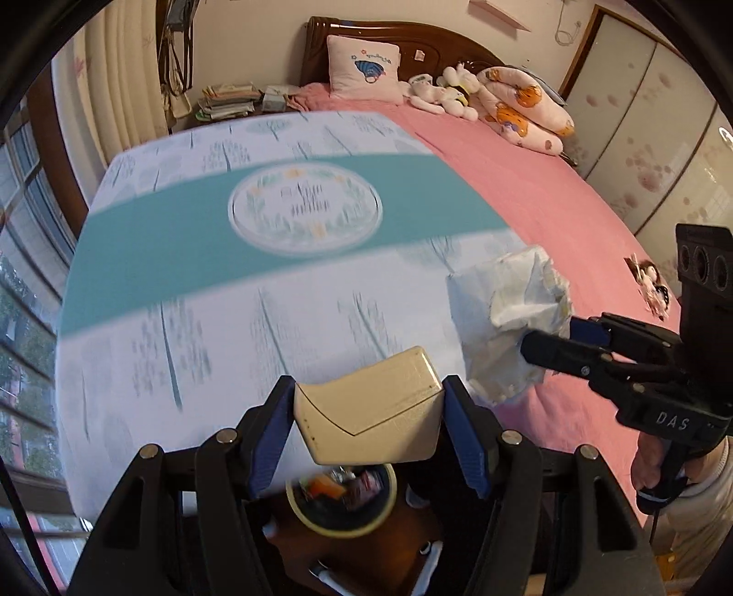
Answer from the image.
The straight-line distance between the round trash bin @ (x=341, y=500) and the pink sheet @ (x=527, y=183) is 125.5 cm.
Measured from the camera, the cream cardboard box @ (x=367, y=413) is 9.8 cm away.
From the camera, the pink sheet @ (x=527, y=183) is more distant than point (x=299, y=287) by 64.4 cm.
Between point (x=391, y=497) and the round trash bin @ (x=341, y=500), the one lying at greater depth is the round trash bin @ (x=341, y=500).
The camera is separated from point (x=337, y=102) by 91.5 cm.
